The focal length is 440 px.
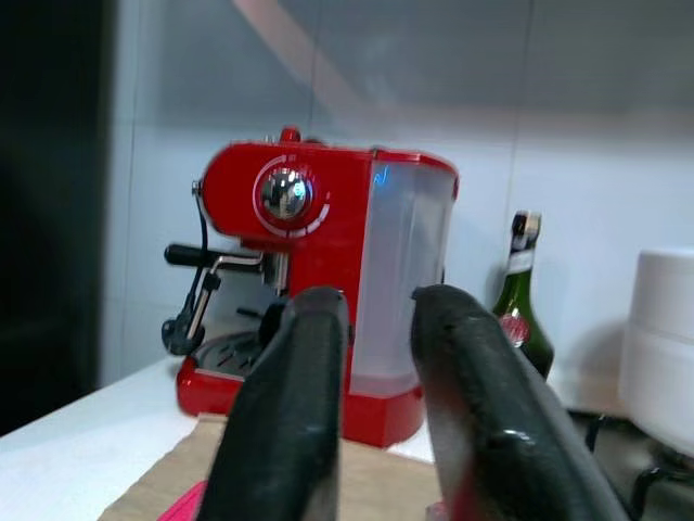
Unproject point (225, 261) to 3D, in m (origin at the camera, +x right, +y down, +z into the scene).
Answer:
(-0.125, 0.005, 0.453)

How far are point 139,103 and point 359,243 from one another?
478 mm

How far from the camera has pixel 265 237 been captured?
0.412 m

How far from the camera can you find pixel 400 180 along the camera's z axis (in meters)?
0.387

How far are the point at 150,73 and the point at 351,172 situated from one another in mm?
452

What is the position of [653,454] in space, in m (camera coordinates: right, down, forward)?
(0.297, 0.190, 0.421)

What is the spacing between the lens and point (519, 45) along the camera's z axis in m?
0.568

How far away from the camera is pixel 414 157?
384mm

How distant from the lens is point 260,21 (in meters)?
0.625

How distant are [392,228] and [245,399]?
33.9 centimetres

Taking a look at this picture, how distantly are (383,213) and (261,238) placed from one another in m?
0.117

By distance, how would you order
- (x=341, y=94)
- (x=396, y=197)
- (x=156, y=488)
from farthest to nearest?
(x=341, y=94) → (x=396, y=197) → (x=156, y=488)

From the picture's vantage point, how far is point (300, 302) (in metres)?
0.087

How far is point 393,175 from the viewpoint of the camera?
387 mm

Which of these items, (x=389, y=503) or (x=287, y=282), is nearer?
(x=389, y=503)

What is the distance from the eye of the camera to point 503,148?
57.6 centimetres

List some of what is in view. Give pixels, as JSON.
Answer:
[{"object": "red coffee machine", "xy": [316, 282]}]

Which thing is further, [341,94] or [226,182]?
[341,94]
